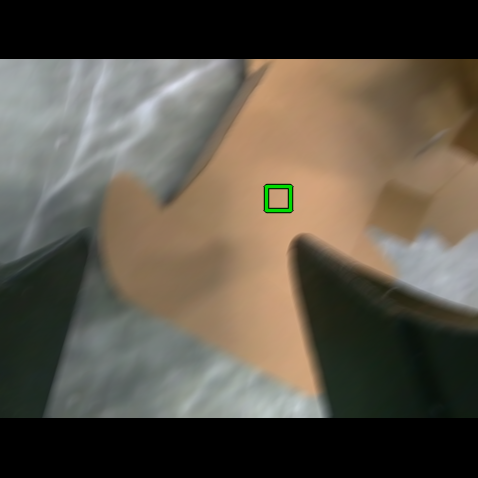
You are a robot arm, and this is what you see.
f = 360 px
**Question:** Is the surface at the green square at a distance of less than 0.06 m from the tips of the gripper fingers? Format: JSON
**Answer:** {"value": false}

